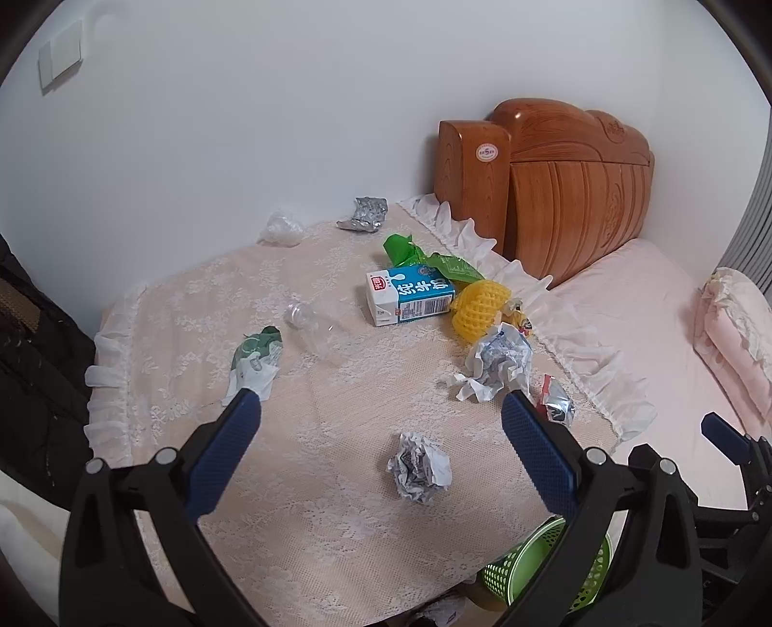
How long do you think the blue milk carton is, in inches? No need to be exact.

4 inches

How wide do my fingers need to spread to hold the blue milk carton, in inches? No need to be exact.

3 inches

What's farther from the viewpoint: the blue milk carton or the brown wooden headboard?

the brown wooden headboard

